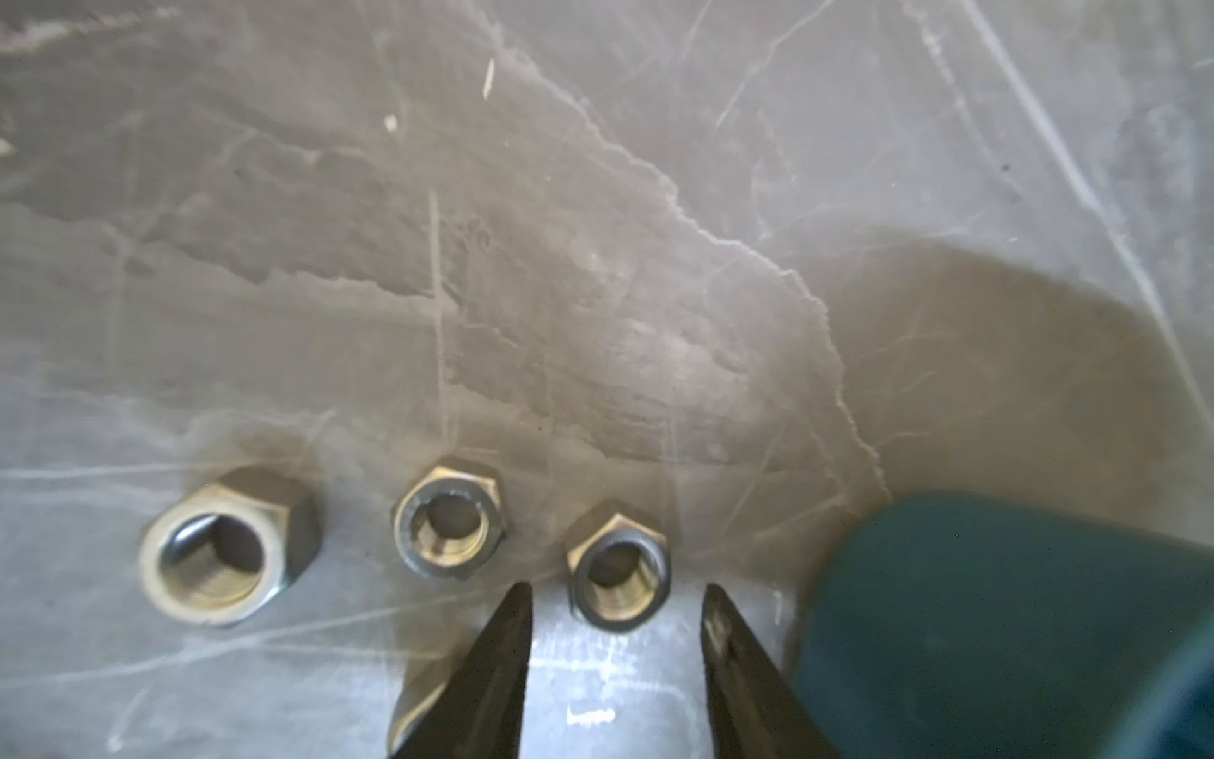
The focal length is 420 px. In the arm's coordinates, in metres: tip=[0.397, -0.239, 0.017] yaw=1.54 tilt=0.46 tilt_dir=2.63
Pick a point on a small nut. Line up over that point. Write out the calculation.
Small nut: at (617, 555)
Going straight down, the gripper lands at: (606, 599)
Gap right in the image ≈ 0.005 m
Gap up in the image ≈ 0.006 m
Image right, in the arm's axes = (cos(yaw), sin(yaw)) = (cos(1.54), sin(1.54)) = (0.031, 1.000)
Image up, in the arm's axes = (-sin(yaw), cos(yaw)) = (-1.000, 0.031)
Move = gap right × image right + gap up × image up = 0.005 × (0.031, 1.000) + 0.006 × (-1.000, 0.031) = (-0.006, 0.005) m
Goal = tip + move = (0.397, -0.239) + (-0.006, 0.005) = (0.391, -0.234) m
Length of the move = √((-0.006)² + 0.005²) = 0.008 m
Already lined up (within 0.02 m)? 0.008 < 0.02, so yes
